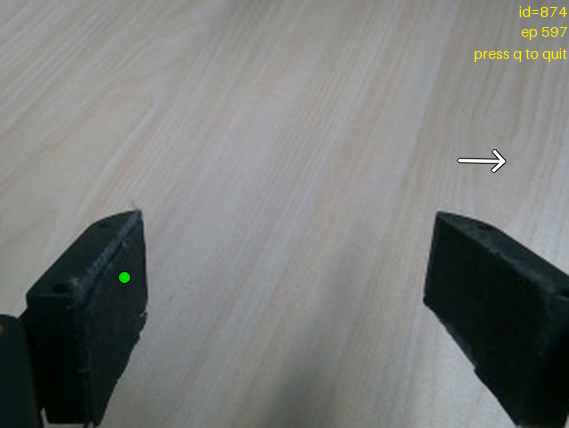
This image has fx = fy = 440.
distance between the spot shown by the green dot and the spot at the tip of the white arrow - 17.0cm
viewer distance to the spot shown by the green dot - 8.3cm
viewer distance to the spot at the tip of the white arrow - 19.5cm
